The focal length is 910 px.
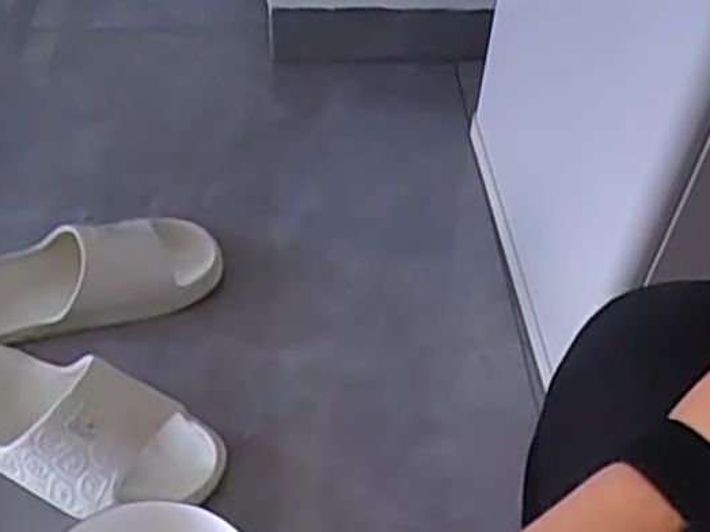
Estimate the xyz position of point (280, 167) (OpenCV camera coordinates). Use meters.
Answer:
(-0.088, -0.116, 1.071)

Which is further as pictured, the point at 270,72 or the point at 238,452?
the point at 270,72

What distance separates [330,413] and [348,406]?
1.8 cm

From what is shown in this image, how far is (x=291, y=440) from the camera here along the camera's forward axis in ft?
2.612

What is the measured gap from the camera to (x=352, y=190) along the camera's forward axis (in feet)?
3.350

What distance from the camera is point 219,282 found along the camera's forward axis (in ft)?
2.941

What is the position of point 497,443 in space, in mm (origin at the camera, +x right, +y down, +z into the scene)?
(124, 154, 792)

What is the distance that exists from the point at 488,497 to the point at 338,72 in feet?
2.004

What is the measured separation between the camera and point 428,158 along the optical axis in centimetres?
107.4

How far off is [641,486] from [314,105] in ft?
3.138

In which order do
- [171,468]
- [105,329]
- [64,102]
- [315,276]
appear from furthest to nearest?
1. [64,102]
2. [315,276]
3. [105,329]
4. [171,468]

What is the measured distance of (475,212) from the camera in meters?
1.029

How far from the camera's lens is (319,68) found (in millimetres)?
1160

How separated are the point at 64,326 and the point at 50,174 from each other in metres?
0.272

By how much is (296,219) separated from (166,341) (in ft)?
0.707

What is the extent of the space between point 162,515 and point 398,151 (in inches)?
21.13

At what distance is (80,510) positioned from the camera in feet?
2.384

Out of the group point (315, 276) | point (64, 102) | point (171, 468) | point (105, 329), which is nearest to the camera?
point (171, 468)

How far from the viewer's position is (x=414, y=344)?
35.25 inches

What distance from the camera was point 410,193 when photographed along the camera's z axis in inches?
41.01

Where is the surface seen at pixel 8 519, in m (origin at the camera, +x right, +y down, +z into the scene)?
(-0.281, 0.206, 0.741)

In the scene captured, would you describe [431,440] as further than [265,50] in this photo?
No

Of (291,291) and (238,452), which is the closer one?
(238,452)
